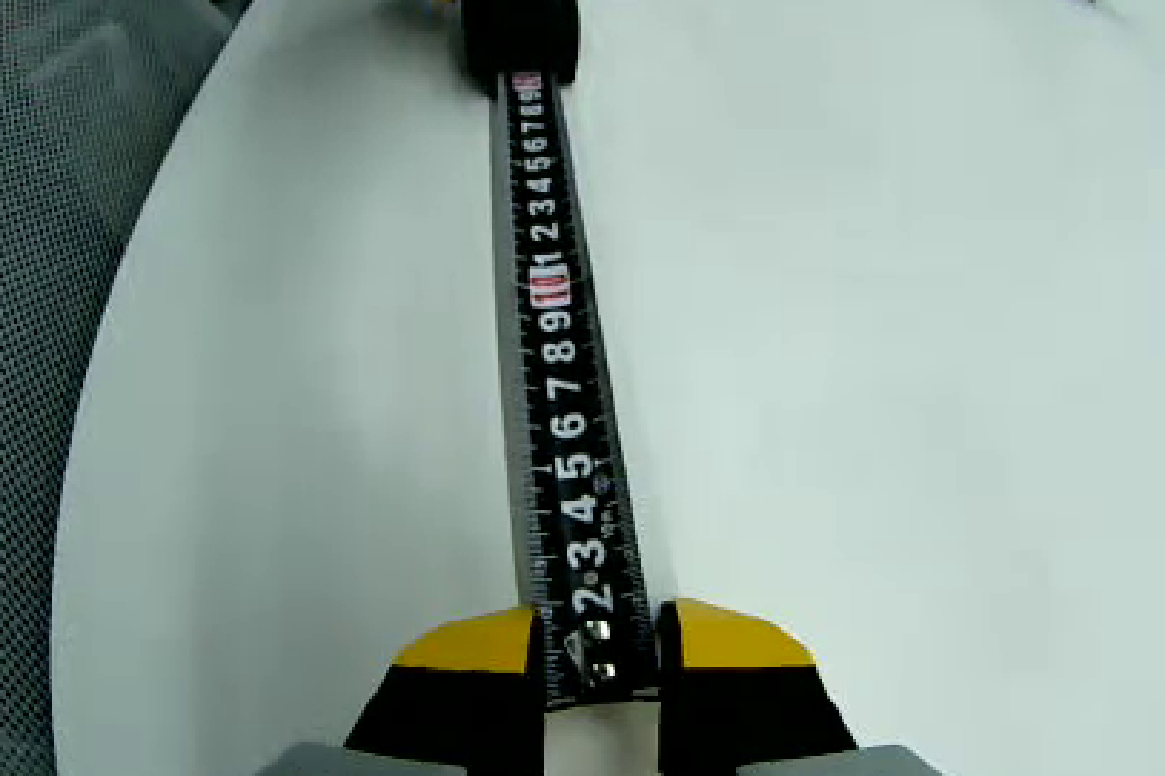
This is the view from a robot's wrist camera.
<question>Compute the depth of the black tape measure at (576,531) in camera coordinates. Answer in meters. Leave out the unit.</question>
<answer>0.123</answer>
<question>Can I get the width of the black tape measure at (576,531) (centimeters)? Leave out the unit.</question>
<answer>2.6</answer>
